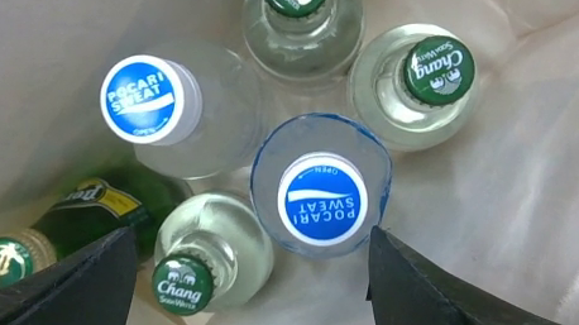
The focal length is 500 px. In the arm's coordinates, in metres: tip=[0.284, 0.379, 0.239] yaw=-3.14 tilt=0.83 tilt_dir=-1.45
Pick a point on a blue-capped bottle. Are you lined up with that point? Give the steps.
Blue-capped bottle: at (321, 180)
Where the gripper would land if lowered straight down: (268, 220)
Gap right in the image ≈ 0.021 m
Gap up in the image ≈ 0.017 m
Image right, in the arm's axes = (cos(yaw), sin(yaw)) = (cos(-3.14), sin(-3.14)) = (-1.000, -0.002)
Image up, in the arm's axes = (-sin(yaw), cos(yaw)) = (0.002, -1.000)
Move = gap right × image right + gap up × image up = 0.021 × (-1.000, -0.002) + 0.017 × (0.002, -1.000) = (-0.021, -0.017) m
Goal = tip + move = (0.284, 0.379) + (-0.021, -0.017) = (0.263, 0.362) m
Distance to move = √((-0.021)² + (-0.017)²) = 0.027 m
Lined up (within 0.02 m)? 0.027 ≥ 0.02, so no
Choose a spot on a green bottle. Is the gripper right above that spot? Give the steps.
Green bottle: at (129, 196)
Where the gripper would land if lowered straight down: (268, 220)
Gap right in the image ≈ -0.088 m
Gap up in the image ≈ 0.001 m
Image right, in the arm's axes = (cos(yaw), sin(yaw)) = (cos(-3.14), sin(-3.14)) = (-1.000, -0.002)
Image up, in the arm's axes = (-sin(yaw), cos(yaw)) = (0.002, -1.000)
Move = gap right × image right + gap up × image up = -0.088 × (-1.000, -0.002) + 0.001 × (0.002, -1.000) = (0.088, -0.001) m
Goal = tip + move = (0.284, 0.379) + (0.088, -0.001) = (0.372, 0.378) m
Distance to move = √(0.088² + (-0.001)²) = 0.088 m
Lined up (within 0.02 m)? 0.088 ≥ 0.02, so no
